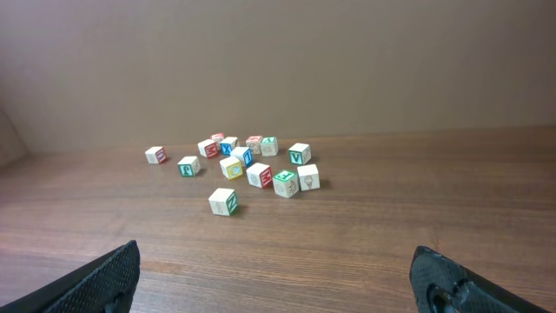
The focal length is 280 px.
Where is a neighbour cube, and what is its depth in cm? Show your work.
Position in the image: (230, 164)
Opposite edges: (228, 157), (235, 178)
Apparent size = √((235 − 228)² + (178 − 157)²) = 22 px
True size ≈ 4.0 cm
Distance = focal length × true size ÷ apparent size = 280 × 4.0 ÷ 22 = 50.9 cm
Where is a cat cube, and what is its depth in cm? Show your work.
Position in the image: (284, 181)
Opposite edges: (283, 170), (288, 197)
Apparent size = √((288 − 283)² + (197 − 170)²) = 27 px
True size ≈ 4.2 cm
Distance = focal length × true size ÷ apparent size = 280 × 4.2 ÷ 27 = 43.6 cm
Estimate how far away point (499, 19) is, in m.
0.453
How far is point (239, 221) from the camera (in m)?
0.407
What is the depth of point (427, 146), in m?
0.508
